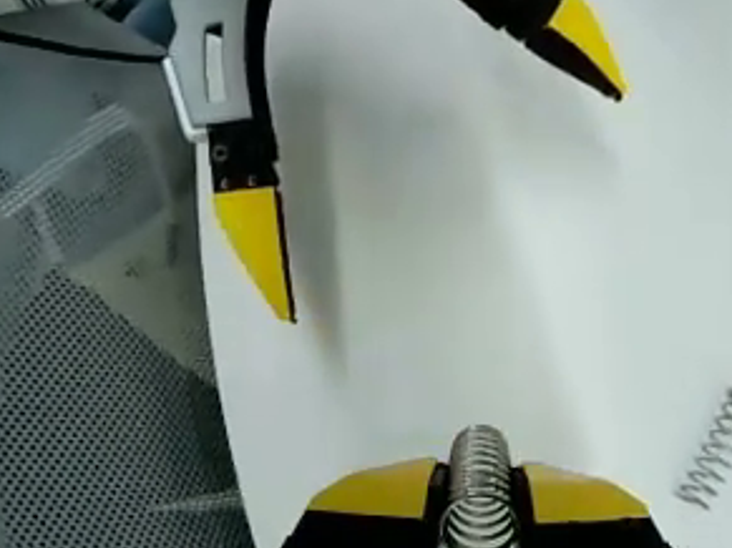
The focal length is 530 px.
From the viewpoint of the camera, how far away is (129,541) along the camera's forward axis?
0.677ft

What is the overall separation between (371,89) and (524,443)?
0.625 feet

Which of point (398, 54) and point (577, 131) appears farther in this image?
point (398, 54)

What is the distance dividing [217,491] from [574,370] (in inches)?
7.32

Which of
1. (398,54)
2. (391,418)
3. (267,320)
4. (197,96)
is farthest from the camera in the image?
(398,54)

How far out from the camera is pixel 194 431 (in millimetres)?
261

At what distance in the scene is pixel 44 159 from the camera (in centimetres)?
23.8

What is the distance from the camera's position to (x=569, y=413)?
0.20 meters

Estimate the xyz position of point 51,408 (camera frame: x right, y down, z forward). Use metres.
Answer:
(-0.146, 0.062, 0.208)

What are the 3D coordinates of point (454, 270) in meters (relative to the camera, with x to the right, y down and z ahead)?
(0.038, -0.002, 0.228)

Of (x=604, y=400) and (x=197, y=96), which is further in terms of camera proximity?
(x=604, y=400)

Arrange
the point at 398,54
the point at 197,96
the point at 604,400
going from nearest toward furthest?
the point at 197,96 < the point at 604,400 < the point at 398,54

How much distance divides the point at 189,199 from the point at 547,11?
22.3 cm

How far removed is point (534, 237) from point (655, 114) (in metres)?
0.09

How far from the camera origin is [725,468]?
169 millimetres

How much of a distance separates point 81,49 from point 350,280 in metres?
0.21

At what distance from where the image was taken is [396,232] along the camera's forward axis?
24.0 cm

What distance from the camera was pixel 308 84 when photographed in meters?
0.28

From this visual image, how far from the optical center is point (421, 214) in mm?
240

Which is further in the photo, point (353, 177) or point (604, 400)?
point (353, 177)

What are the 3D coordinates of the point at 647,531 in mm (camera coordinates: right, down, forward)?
(43, 43, 71)

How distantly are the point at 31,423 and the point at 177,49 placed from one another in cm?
16.9

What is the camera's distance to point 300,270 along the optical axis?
248 mm
